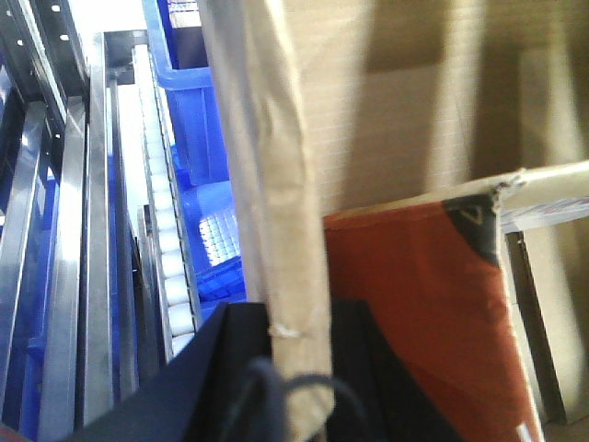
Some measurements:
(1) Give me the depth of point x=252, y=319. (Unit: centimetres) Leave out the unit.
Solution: 9.9
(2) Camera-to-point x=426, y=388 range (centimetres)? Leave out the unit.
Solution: 15.2
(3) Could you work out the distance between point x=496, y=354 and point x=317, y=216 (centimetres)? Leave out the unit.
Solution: 6.4
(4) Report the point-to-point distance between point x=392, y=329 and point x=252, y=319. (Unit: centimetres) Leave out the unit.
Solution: 7.8
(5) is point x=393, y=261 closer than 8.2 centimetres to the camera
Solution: No
